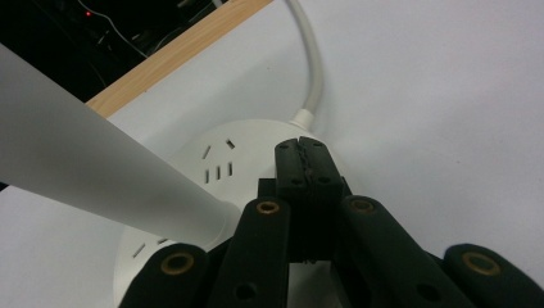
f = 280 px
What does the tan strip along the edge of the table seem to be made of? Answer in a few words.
Wood, or something wood-like.

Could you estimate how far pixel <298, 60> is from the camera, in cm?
19.2 centimeters

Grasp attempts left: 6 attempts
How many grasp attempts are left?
There are 6 grasp attempts left.

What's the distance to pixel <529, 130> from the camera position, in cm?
11.6 centimeters

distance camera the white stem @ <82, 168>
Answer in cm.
6.2 centimeters

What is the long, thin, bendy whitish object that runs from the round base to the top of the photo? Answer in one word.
Cable

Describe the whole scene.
A black gripper reaches over a round white base with slots like power outlets, which sits on a pale tabletop. A thick white pole rises from the base toward the left, and a whitish cord leads away from it. Beyond the tan edge of the table is a dark area with some wires and a small red light.

